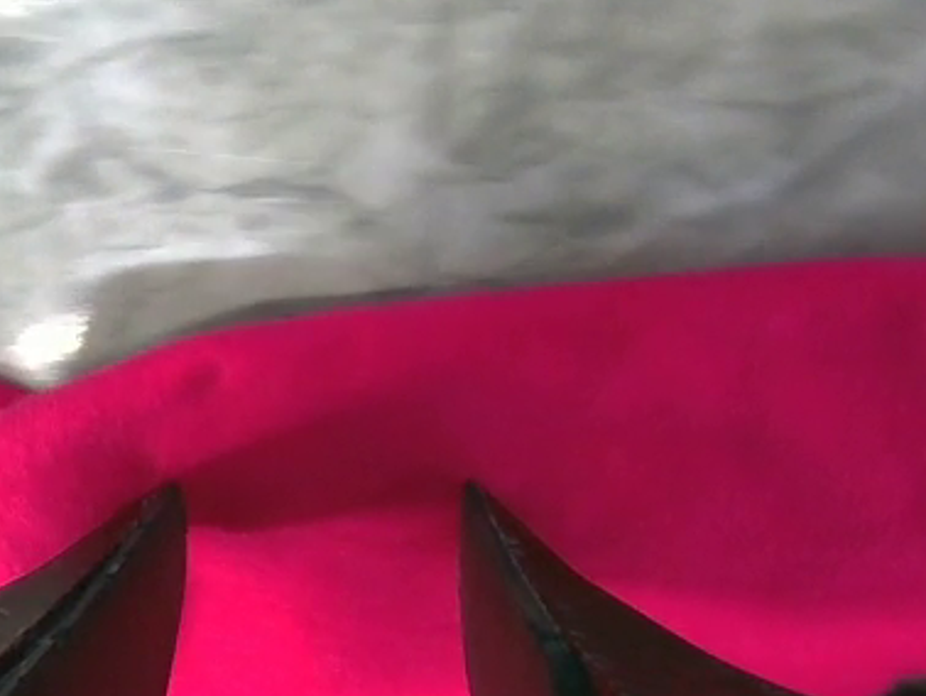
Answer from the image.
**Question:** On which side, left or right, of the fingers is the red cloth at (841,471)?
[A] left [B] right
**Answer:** [B] right

